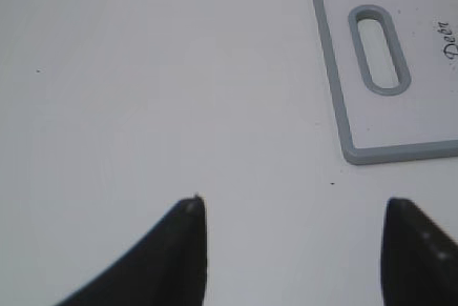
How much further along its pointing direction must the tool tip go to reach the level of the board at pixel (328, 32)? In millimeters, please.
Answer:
365 millimeters
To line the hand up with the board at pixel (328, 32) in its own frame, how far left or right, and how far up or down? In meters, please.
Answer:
0.036 meters right and 0.034 meters down
